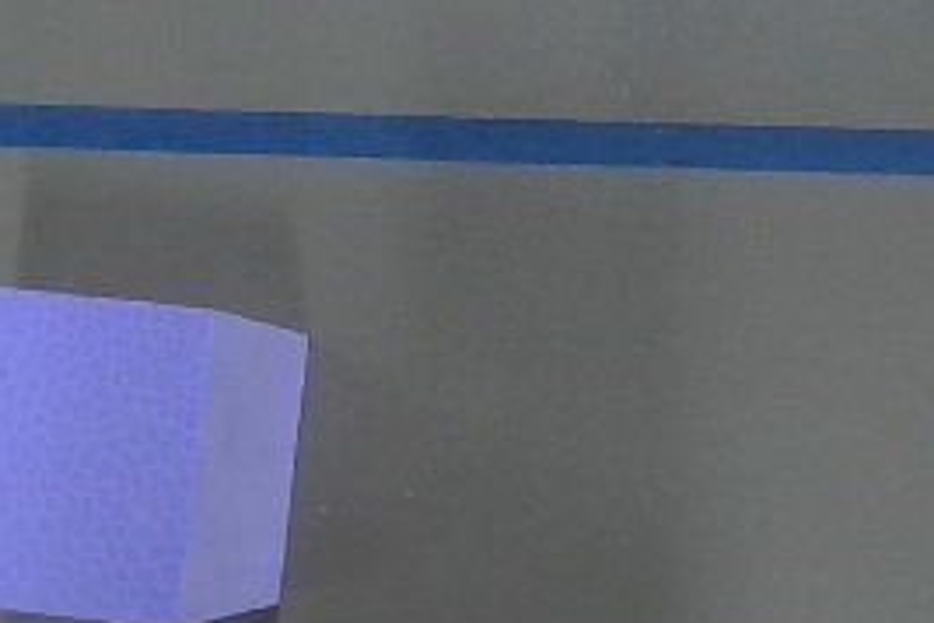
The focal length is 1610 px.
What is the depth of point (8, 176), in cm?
36.9
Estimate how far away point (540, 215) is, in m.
0.360
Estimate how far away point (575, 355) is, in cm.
35.8
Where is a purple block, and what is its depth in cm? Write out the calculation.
Location: (89, 446)
Edges: (74, 614), (109, 297)
Size in the image = √((109 − 74)² + (614 − 297)²) = 319 px
Physical size ≈ 6.0 cm
Depth = focal length × physical size ÷ size in the image = 1610 × 6.0 ÷ 319 = 30.3 cm
